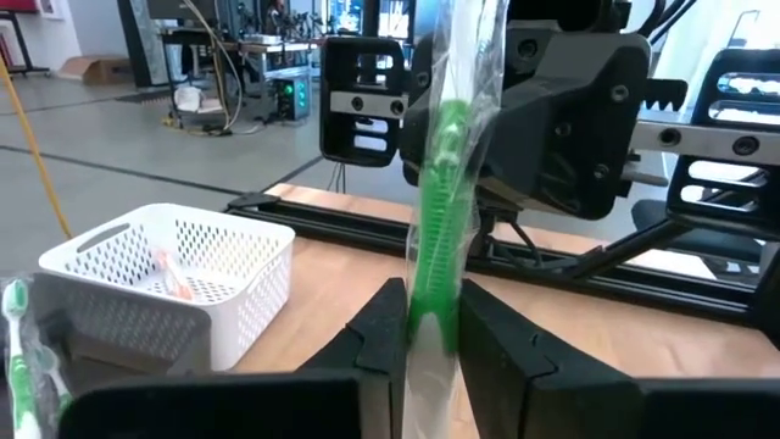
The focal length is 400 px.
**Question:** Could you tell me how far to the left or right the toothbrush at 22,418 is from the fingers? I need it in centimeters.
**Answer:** Left: 26.3 cm.

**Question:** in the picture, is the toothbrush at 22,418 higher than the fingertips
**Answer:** No.

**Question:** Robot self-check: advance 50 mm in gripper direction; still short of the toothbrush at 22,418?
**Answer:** Yes.

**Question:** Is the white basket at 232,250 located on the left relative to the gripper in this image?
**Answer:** Yes.

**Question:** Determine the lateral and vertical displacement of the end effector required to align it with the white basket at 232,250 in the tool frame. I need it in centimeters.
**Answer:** Left: 20.0 cm, down: 13.2 cm.

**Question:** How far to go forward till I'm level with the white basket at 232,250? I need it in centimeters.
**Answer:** 32.5 cm.

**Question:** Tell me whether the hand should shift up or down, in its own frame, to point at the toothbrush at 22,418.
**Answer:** Down.

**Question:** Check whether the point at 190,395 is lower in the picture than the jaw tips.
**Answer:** Yes.

